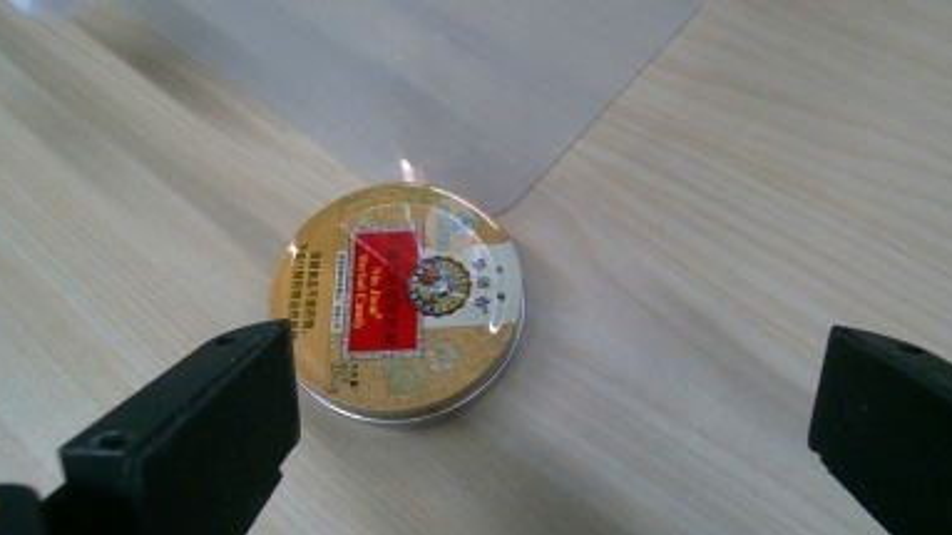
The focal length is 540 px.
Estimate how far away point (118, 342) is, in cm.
16.7
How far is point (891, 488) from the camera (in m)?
0.07
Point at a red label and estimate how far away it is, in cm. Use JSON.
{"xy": [384, 317], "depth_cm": 14.6}
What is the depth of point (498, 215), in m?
0.19
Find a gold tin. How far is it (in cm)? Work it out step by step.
Pixel: (398, 269)
Endpoints: (272, 303), (520, 303)
Apparent size = 520 - 272 = 248 px
True size ≈ 6.8 cm
Depth = focal length · true size / apparent size = 540 · 6.8 / 248 = 14.8 cm
